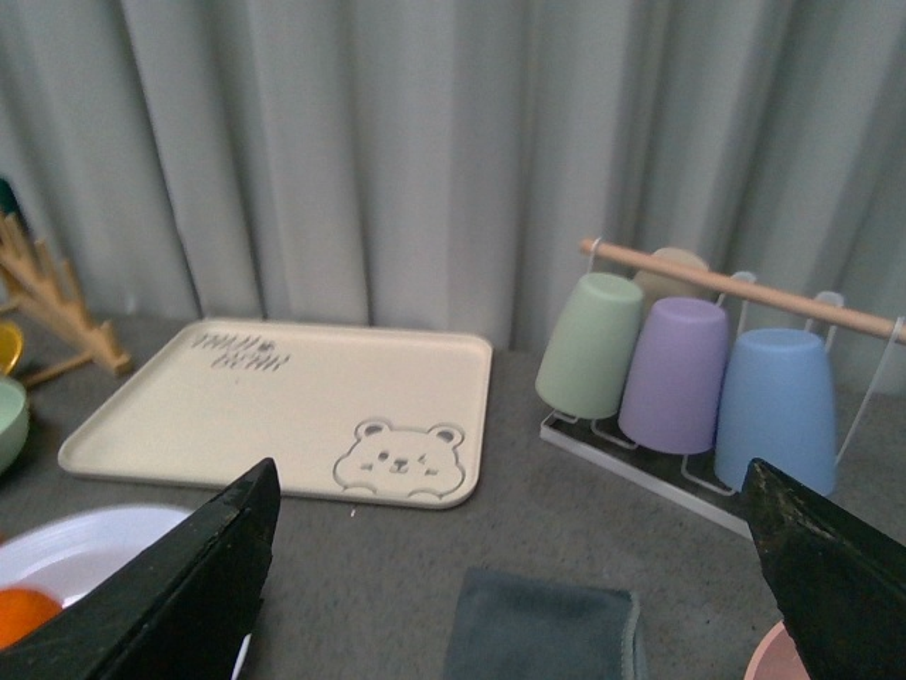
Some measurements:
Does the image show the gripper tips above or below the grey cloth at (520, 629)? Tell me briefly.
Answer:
In the image, the gripper tips are above the grey cloth at (520, 629).
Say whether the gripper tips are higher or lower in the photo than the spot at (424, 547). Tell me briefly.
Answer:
In the photo, the gripper tips appear higher than the spot at (424, 547).
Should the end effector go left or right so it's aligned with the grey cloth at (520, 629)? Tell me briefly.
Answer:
Right!
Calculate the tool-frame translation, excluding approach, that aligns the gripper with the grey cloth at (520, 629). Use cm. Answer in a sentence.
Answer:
It's 3 cm to the right and 26 cm down in the gripper's frame.
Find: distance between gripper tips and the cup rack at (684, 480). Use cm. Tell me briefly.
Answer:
approx 42 cm
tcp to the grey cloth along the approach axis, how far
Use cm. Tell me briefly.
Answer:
That'd be 14 cm.
